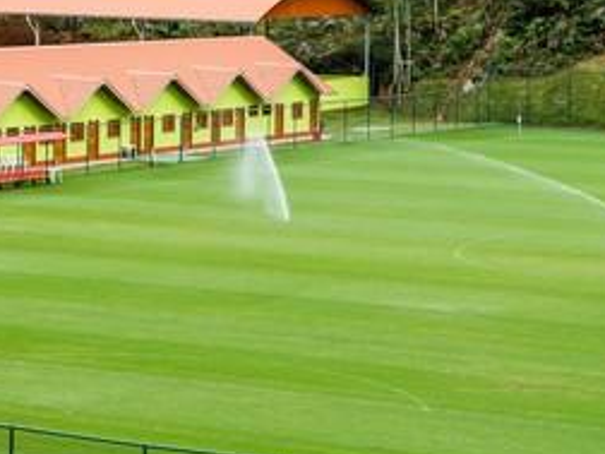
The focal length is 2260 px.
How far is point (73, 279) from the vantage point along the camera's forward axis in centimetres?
5937

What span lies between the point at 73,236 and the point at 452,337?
1903 cm

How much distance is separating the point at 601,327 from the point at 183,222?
68.9ft

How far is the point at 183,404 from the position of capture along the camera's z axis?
44087mm

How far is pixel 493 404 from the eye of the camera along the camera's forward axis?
44.4 m

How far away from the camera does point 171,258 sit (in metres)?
63.2

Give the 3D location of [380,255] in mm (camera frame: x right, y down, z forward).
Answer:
(2217, 819, 64232)

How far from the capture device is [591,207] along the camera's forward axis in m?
75.1

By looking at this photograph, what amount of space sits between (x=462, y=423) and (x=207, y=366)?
24.3 feet

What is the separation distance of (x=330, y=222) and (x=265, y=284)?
41.3 feet

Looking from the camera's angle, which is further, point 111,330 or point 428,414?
point 111,330

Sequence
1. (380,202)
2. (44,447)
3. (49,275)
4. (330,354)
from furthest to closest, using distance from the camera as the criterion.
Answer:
(380,202) → (49,275) → (330,354) → (44,447)

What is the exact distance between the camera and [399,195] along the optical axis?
7811 cm

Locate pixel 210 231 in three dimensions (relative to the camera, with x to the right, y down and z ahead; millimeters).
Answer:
(-2797, 144, 68735)

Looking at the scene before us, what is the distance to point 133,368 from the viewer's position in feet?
157

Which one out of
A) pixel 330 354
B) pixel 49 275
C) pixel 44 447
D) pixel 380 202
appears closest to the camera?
pixel 44 447

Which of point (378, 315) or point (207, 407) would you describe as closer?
point (207, 407)

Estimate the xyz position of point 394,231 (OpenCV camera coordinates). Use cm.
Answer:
(283, 15, 6914)

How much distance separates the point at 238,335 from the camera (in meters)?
51.7

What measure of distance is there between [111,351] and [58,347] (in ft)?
4.24

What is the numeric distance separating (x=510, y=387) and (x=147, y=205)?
1215 inches

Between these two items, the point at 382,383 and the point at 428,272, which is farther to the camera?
the point at 428,272

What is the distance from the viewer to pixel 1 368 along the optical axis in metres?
47.4
